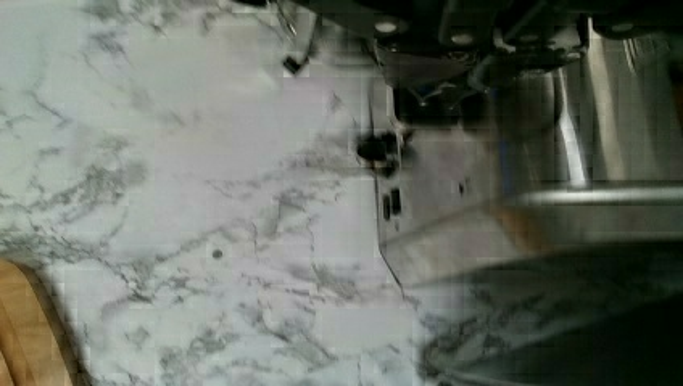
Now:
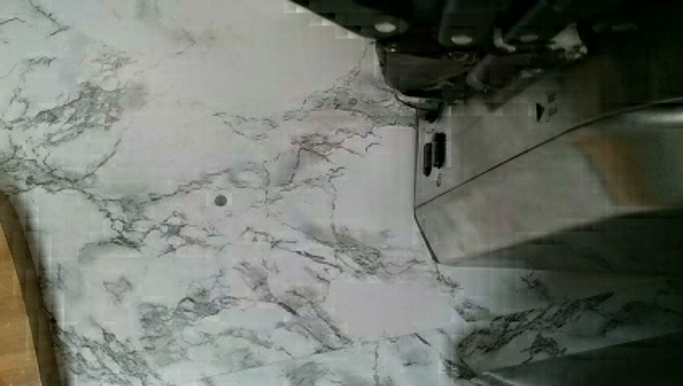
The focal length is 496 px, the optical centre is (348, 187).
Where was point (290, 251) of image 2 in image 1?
[280, 290]
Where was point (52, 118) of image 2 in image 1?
[65, 199]
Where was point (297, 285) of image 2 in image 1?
[288, 317]
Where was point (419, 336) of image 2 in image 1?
[392, 347]
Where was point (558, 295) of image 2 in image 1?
[500, 300]
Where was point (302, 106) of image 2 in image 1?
[278, 168]
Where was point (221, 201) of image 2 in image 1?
[218, 255]
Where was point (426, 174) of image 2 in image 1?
[386, 219]
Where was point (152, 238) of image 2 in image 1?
[162, 292]
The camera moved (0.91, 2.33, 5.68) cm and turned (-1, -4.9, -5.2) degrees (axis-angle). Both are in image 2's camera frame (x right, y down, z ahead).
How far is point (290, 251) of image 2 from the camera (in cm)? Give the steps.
In image 1: (280, 290)
Lens distortion: small
Corrected for the turn = (280, 290) rotated by (1, 4.9, 5.2) degrees = (314, 276)
Disparity in y = 276 − 251 = 25 px
Pixels from centre = 276 − 187 = 89 px
Depth = (focal length × move down − pixels from centre × move ahead) / disparity = (496 × 2.33 − 89 × 5.68) / 25 = (1155.68 − 505.52) / 25 = 650.16 / 25 = 26.0 cm
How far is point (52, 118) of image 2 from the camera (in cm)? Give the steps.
In image 1: (65, 199)
Lens distortion: small
Corrected for the turn = (65, 199) rotated by (1, 4.9, 5.2) degrees = (119, 167)
Disparity in x = 119 − 52 = 67 px
Pixels from centre = 119 − 348 = -229 px
Depth = (focal length × move right − pixels from centre × move ahead) / disparity = (496 × 0.91 − (-229) × 5.68) / 67 = (451.36 − (-1300.72)) / 67 = 1752.08 / 67 = 26.2 cm
